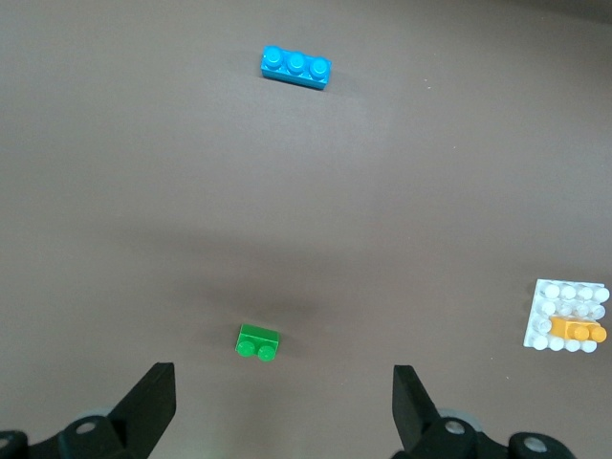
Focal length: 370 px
how long is the green brick at <258, 342>
Tell me briefly.
It's 6.4 centimetres long.
Which of these two is further from the camera: the blue brick at <296, 66>, the green brick at <258, 342>? Tell me briefly.
The green brick, I'd say.
Measure how far the green brick at <258, 342> and the blue brick at <296, 66> are from each other. Tell me briefly.
Roughly 40.8 centimetres.
